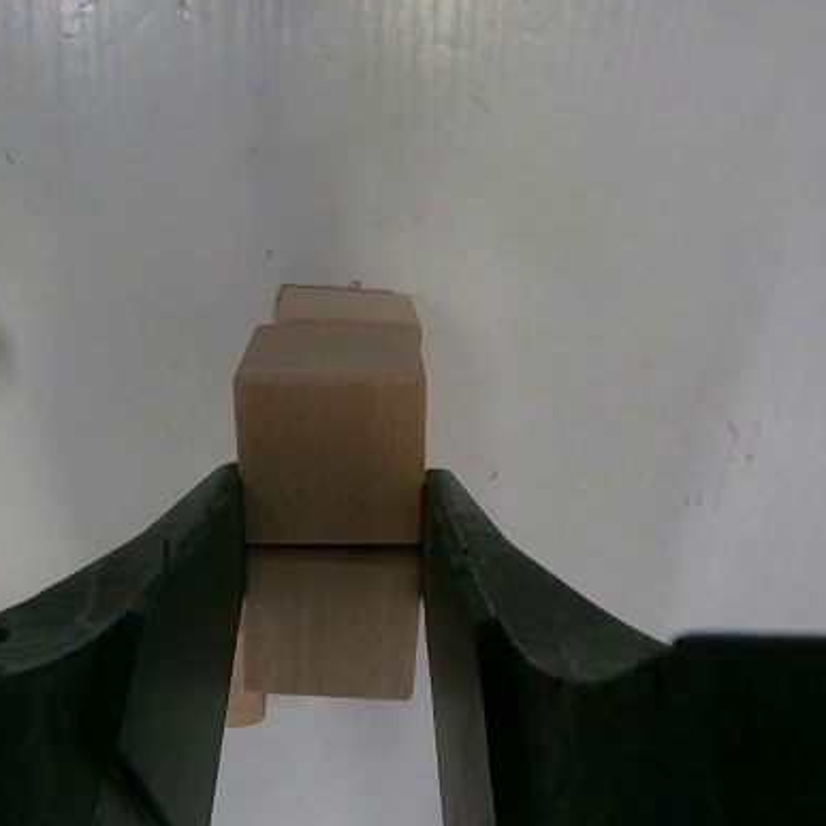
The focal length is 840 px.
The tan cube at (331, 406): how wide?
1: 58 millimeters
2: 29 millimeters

2

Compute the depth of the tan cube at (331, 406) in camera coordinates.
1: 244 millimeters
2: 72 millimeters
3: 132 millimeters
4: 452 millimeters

3

